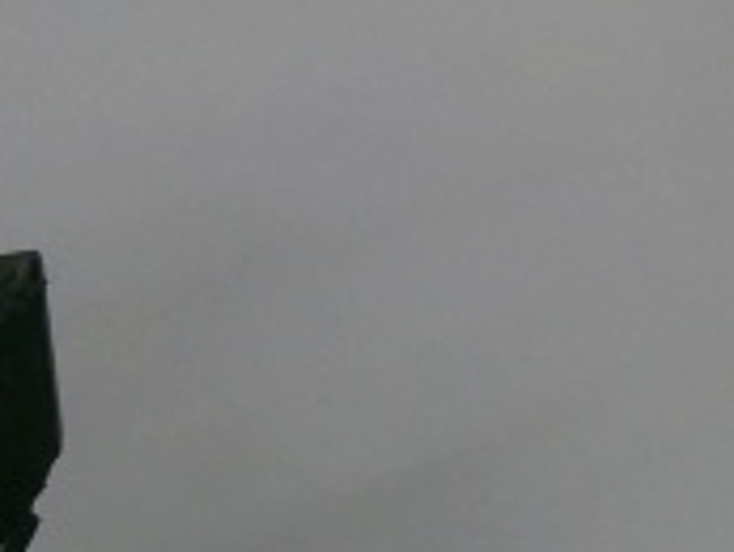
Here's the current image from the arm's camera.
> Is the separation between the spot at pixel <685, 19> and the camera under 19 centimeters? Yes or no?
no
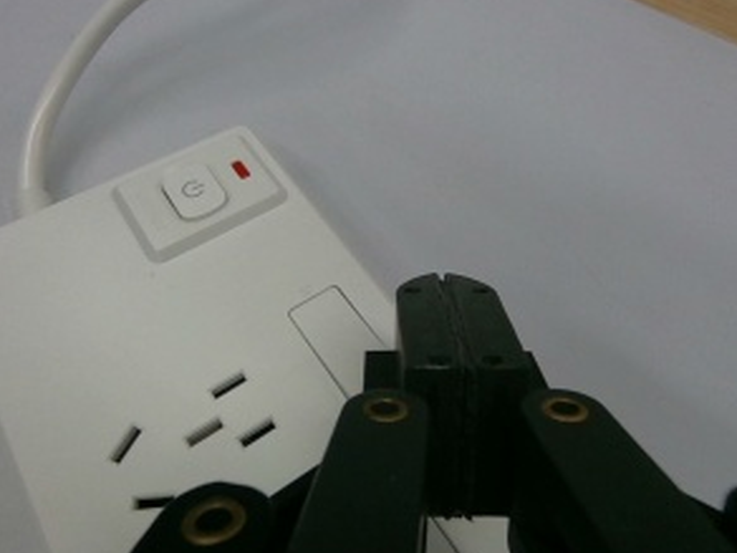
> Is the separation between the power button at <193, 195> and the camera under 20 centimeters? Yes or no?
yes
